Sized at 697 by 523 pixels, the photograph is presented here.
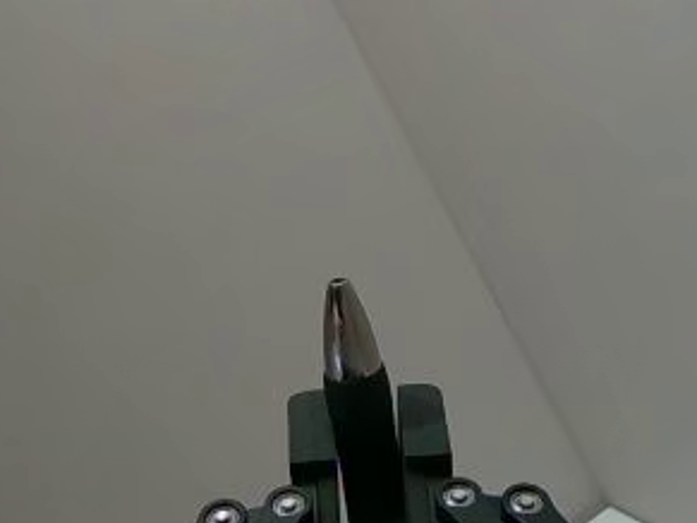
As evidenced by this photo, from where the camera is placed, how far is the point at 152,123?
0.65 m

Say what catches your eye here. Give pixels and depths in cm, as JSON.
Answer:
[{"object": "black pen", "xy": [350, 401], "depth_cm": 14.5}]

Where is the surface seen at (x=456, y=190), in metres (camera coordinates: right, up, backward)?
(0.082, 0.055, -0.718)

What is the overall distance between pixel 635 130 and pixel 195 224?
0.33 m

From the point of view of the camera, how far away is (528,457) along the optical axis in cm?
79.0

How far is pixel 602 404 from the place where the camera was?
0.71m

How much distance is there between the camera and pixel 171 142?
66.0 cm

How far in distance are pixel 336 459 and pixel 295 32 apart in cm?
58.3

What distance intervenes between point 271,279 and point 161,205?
9.8cm

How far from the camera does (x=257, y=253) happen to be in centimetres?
69.2

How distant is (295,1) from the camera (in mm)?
692

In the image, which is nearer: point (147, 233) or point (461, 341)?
point (147, 233)

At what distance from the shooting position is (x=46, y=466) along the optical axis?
641 mm

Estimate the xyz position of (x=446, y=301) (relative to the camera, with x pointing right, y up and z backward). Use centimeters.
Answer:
(7.7, -2.9, -75.3)

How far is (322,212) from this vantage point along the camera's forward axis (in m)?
0.71

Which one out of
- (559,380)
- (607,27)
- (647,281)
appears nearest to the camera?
(607,27)

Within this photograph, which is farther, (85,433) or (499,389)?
(499,389)
